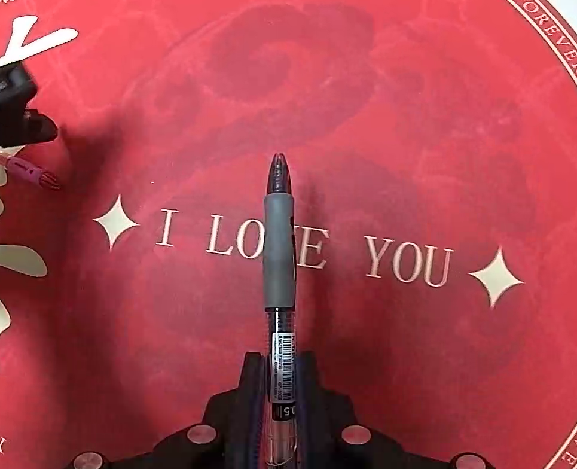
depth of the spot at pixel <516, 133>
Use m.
0.161 m
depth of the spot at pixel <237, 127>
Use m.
0.179 m
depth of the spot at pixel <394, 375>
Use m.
0.159 m
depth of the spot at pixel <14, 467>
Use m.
0.180 m
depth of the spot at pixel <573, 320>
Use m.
0.148 m
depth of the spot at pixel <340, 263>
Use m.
0.167 m
